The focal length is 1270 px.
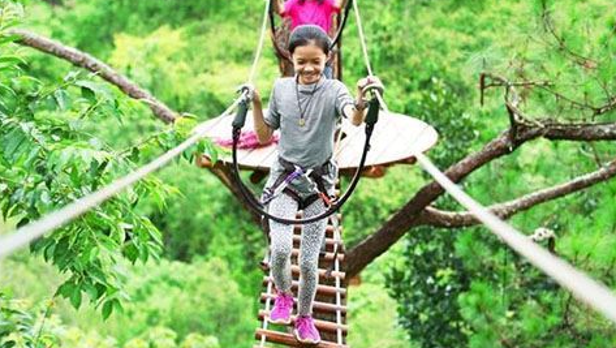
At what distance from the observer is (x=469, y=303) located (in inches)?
259

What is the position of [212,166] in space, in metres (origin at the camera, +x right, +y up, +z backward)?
(-0.34, 0.03, -4.50)

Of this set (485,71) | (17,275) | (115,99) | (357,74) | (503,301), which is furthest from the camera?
(357,74)

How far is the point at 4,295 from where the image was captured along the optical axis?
3875mm

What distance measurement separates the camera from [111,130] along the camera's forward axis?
526 inches

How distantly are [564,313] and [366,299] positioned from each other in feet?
18.6

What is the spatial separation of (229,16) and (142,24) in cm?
133

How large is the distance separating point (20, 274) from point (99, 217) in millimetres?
8792

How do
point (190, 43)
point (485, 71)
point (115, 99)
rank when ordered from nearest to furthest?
point (115, 99) < point (485, 71) < point (190, 43)

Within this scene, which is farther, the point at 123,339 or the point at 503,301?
the point at 123,339

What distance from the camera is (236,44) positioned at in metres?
16.3

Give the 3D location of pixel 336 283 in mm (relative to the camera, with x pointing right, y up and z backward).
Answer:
(94, -359, -4176)

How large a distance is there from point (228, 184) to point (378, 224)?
6.76 meters

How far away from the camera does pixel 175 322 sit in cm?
1225

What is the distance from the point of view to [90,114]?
131 inches

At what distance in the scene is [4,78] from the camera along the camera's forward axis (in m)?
3.27

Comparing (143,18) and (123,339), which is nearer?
(123,339)

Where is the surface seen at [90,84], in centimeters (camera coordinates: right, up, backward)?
(-55, 23, -323)

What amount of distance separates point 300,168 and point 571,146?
475cm

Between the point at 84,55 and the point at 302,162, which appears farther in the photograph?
the point at 84,55

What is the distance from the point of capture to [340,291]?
13.5ft

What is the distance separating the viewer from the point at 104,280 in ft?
10.4

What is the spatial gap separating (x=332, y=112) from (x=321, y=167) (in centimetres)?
16
